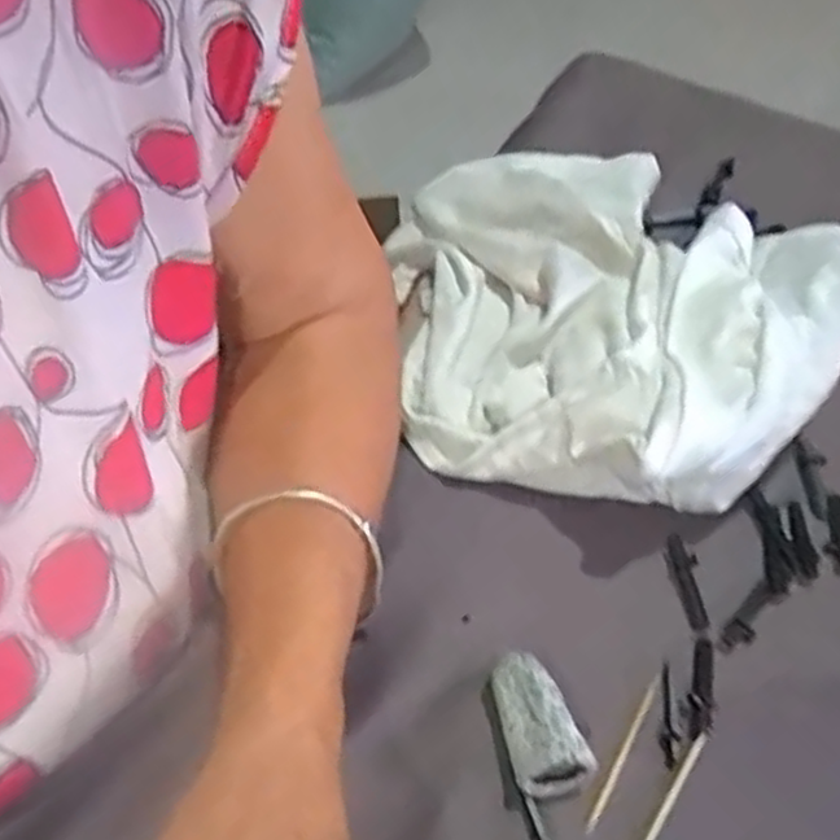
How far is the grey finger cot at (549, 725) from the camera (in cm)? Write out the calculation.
Edges: (499, 660), (568, 793)
True size ~ 5.0 cm
Apparent size = sqrt((568 - 499)**2 + (793 - 660)**2) = 150 px
Focal length ~ 880 px
Distance from the camera = focal length * true size / apparent size = 880 * 5.0 / 150 = 29.3 cm
